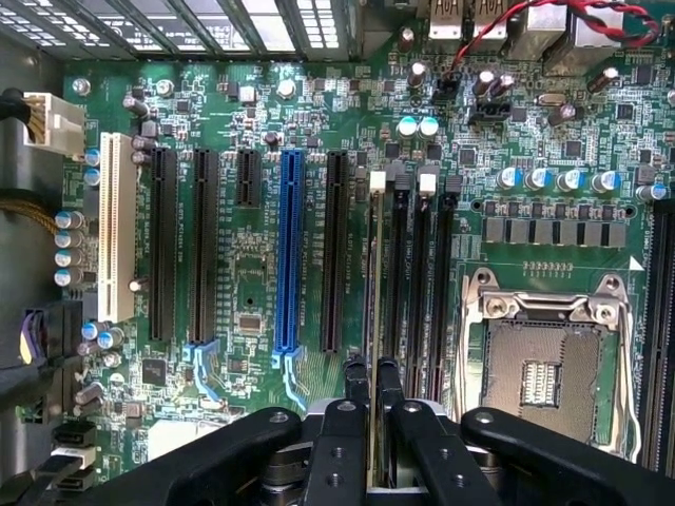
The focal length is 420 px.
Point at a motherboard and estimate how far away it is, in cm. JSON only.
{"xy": [293, 218], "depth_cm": 18.5}
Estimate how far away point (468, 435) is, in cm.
10.1
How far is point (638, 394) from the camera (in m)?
0.18
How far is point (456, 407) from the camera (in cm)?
18.8
